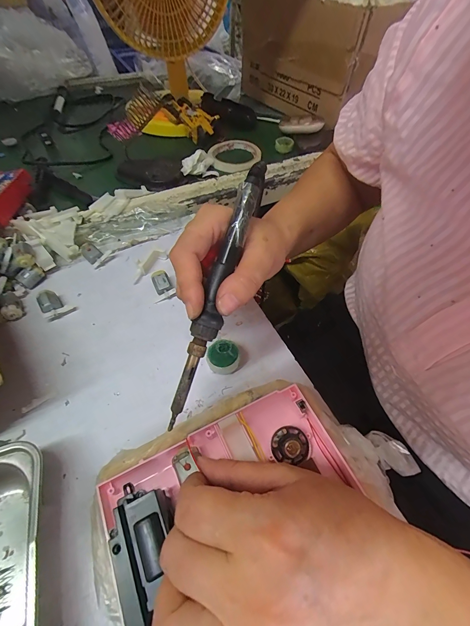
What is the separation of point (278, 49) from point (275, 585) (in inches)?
32.16

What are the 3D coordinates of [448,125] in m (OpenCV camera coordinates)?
(0.128, -0.113, 0.171)

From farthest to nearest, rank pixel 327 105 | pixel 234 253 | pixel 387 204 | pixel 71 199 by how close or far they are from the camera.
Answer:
pixel 327 105 > pixel 71 199 > pixel 387 204 > pixel 234 253

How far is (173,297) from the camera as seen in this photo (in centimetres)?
33.4

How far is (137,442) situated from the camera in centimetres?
24.7

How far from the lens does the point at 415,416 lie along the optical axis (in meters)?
0.24

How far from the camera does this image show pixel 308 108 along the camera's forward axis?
1.908ft

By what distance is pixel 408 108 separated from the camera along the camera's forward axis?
0.603ft

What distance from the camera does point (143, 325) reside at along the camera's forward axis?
0.32m

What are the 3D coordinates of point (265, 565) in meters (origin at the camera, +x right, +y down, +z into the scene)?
(0.012, 0.102, 0.115)

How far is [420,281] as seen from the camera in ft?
0.66

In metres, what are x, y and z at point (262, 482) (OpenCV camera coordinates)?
(0.016, 0.098, 0.163)

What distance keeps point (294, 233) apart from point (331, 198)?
0.309 feet

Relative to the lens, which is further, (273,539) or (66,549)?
(66,549)

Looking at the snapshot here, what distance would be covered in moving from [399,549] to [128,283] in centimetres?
33.2

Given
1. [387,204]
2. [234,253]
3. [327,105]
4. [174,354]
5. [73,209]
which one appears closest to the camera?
[234,253]

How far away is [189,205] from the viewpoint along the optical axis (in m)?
0.42

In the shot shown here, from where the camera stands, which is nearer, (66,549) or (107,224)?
(66,549)

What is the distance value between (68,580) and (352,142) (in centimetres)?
42.5

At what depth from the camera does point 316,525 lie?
0.412ft

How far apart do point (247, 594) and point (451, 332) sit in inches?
7.15
